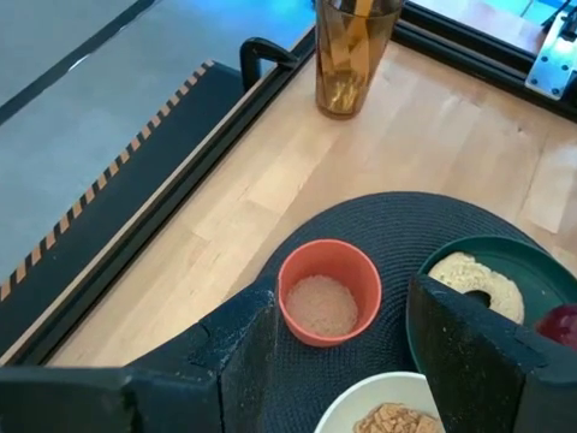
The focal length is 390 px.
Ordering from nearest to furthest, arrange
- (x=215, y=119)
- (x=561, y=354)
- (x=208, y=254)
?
(x=561, y=354) → (x=208, y=254) → (x=215, y=119)

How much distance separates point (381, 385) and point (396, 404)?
4.4 centimetres

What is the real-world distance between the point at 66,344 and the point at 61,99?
5.289 ft

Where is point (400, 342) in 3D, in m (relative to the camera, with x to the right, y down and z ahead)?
(0.110, 0.123, 0.375)

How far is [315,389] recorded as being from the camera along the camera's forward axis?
35.5 cm

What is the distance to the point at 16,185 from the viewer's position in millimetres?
1466

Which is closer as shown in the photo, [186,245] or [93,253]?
[186,245]

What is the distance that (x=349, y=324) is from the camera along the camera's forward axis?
33.7cm

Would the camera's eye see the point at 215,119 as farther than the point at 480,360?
Yes

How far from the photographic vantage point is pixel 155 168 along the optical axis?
146.0cm

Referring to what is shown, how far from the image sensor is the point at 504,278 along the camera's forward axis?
39.1 cm

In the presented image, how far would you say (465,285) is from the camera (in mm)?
382

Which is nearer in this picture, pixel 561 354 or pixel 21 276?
pixel 561 354

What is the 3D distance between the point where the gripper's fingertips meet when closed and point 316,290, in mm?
252

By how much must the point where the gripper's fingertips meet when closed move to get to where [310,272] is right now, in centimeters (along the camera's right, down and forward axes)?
(0.6, 3.2, 25.2)

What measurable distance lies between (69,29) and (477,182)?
2065 millimetres

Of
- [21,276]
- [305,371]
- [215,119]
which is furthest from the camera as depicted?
[215,119]

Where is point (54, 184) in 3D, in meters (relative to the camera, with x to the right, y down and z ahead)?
(-0.862, -0.117, 1.469)

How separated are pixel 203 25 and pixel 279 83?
64.16 inches

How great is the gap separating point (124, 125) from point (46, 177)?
1.143ft

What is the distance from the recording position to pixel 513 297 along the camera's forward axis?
1.250ft

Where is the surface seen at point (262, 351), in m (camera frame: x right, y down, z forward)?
(-0.006, 0.029, 0.084)

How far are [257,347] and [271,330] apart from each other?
0.012 meters

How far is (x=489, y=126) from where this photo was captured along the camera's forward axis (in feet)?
1.681

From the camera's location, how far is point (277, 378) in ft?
1.177

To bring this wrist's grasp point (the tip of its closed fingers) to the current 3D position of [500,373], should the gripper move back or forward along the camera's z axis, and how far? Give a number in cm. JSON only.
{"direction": "back", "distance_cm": 4.7}

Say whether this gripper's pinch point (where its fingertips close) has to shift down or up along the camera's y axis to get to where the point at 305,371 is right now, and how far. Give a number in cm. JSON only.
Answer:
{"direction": "down", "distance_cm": 12.5}
